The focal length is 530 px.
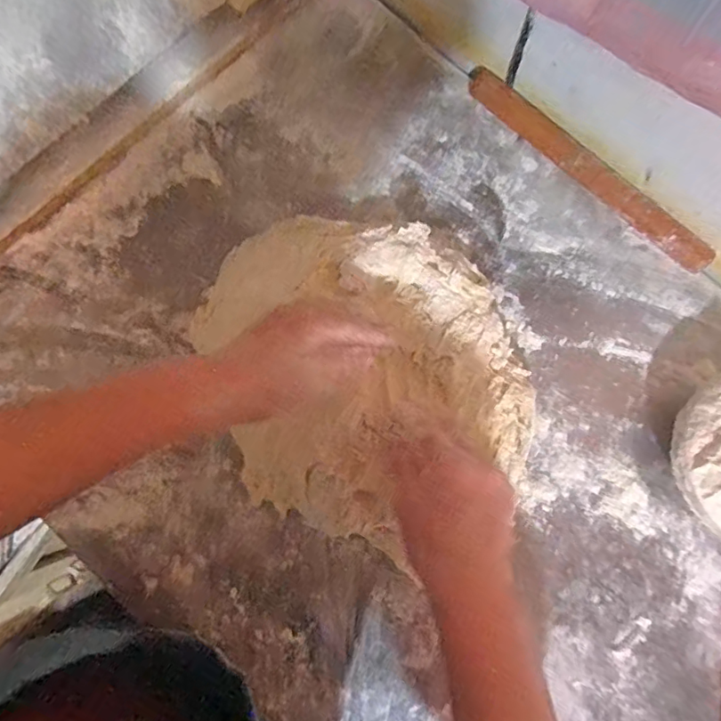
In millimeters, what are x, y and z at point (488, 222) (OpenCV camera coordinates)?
(126, -136, 529)

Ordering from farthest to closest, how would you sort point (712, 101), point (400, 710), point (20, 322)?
point (20, 322) → point (400, 710) → point (712, 101)

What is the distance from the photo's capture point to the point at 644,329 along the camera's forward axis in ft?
1.66

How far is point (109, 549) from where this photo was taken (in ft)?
1.49

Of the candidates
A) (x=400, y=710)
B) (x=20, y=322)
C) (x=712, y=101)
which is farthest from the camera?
(x=20, y=322)

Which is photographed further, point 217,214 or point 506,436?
point 217,214

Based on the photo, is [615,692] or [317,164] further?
[317,164]

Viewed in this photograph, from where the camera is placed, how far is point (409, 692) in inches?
17.39

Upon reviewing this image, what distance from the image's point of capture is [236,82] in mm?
551

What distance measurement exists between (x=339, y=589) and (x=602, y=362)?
0.32 meters

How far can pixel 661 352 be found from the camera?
501 millimetres

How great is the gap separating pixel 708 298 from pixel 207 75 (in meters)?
0.54

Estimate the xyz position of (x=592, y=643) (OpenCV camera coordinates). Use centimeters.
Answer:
(19.8, 24.1, 45.4)

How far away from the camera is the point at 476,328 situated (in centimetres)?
45.5

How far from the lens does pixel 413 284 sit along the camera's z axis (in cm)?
45.6

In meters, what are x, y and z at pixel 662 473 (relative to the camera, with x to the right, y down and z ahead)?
(0.274, 0.103, 0.483)

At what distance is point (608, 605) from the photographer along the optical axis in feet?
1.51

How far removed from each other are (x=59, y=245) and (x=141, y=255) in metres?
0.08

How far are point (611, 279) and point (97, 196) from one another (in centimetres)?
50.7

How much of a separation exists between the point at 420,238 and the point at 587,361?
0.20 m

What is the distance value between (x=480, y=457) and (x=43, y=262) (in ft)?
1.46

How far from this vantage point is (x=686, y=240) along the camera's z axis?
510mm

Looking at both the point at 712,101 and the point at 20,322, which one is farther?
the point at 20,322
